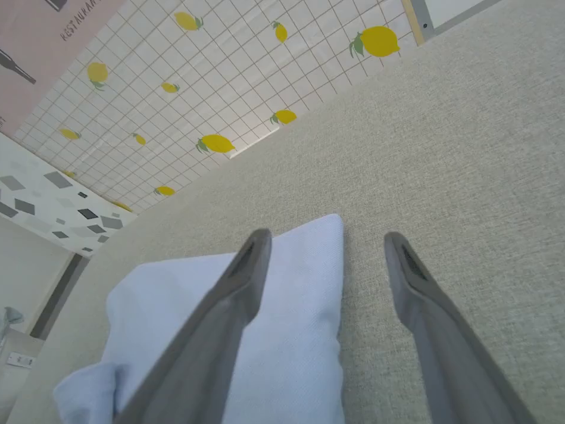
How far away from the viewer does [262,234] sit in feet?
0.342

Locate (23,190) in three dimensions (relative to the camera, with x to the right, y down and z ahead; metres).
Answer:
(-1.042, -0.086, 1.275)

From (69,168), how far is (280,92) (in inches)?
33.54

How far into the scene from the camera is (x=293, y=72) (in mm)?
812

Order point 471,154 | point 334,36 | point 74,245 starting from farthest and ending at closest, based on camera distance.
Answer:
1. point 74,245
2. point 334,36
3. point 471,154

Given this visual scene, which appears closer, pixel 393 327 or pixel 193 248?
pixel 393 327

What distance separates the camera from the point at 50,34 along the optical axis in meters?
0.804

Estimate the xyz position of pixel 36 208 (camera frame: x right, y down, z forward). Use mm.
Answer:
(-1055, -14, 1360)

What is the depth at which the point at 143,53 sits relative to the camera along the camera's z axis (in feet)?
2.688

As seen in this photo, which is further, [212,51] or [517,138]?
[212,51]

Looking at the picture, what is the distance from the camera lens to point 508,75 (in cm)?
19.0

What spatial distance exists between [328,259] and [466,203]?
86 mm

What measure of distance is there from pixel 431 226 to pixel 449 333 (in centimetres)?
11.0

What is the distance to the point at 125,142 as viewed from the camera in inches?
41.38

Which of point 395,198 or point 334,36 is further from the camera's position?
point 334,36

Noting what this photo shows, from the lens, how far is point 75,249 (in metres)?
1.613

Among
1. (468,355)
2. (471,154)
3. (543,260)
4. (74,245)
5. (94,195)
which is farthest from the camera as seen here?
(74,245)

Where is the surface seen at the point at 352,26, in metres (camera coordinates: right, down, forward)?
(0.173, -0.462, 0.708)

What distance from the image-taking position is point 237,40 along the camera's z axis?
0.767 meters

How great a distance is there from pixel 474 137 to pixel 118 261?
48.2 centimetres

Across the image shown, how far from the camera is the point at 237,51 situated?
31.09 inches

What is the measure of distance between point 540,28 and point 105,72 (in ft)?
3.266

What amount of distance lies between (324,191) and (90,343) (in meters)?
0.330
